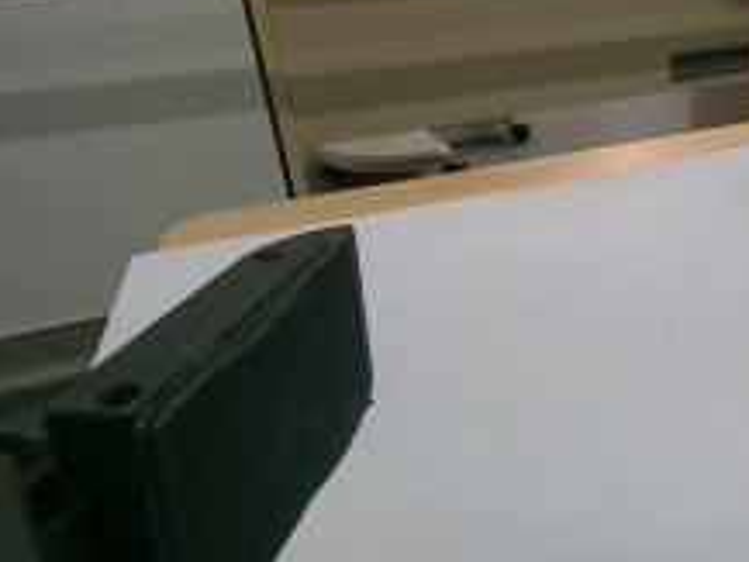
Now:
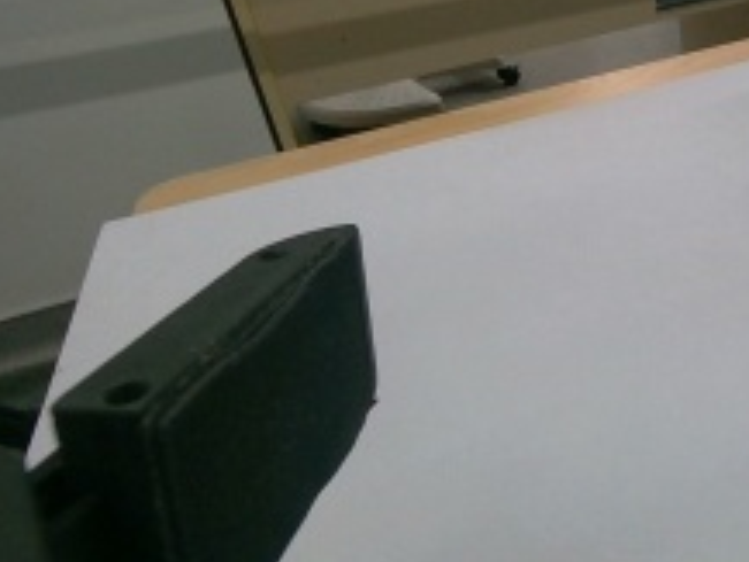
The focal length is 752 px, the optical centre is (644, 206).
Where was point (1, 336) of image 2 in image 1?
out of view
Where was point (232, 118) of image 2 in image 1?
[247, 156]
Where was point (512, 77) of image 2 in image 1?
[523, 134]
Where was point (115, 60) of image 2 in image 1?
[141, 91]
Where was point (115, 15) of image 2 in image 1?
[146, 49]
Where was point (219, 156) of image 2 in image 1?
[229, 192]
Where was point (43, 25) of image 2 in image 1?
[75, 54]
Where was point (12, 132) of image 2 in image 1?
[30, 154]
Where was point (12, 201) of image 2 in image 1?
[20, 222]
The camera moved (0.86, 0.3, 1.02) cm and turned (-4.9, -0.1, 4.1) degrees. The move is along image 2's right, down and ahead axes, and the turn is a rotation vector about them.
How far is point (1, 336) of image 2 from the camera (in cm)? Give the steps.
Same point in image 1: out of view, so can't triangulate
Depth by eye ≈ 128.3 cm
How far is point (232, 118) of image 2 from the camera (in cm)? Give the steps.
Same point in image 1: (247, 156)
Lens distortion: small
Corrected for the turn = (247, 156) rotated by (4.9, 0.1, -4.1) degrees = (241, 120)
Parallax in x = 241 - 232 = 9 px, too small to triangulate
Depth by eye ≈ 130.6 cm
